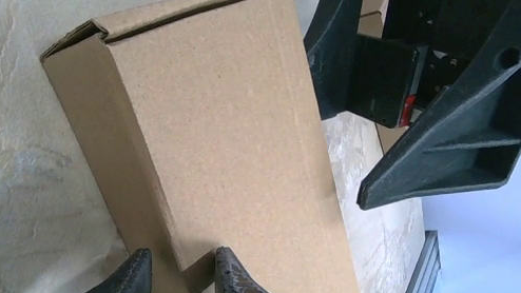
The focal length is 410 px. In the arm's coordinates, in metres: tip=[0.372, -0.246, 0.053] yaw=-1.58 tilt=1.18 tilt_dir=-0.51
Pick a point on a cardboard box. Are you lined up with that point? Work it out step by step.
Cardboard box: at (187, 96)
Going straight down, the gripper lands at: (183, 257)
Gap right in the image: about -0.015 m
Gap up in the image: about 0.053 m
Image right, in the arm's axes = (cos(yaw), sin(yaw)) = (cos(-1.58), sin(-1.58)) = (-0.009, -1.000)
Image up, in the arm's axes = (-sin(yaw), cos(yaw)) = (1.000, -0.009)
Move = gap right * image right + gap up * image up = -0.015 * (-0.009, -1.000) + 0.053 * (1.000, -0.009) = (0.053, 0.015) m
New position = tip + move = (0.372, -0.246) + (0.053, 0.015) = (0.425, -0.231) m
Length of the move = sqrt(0.053^2 + 0.015^2) = 0.055 m
Lined up (within 0.02 m)? 0.055 >= 0.02, so no
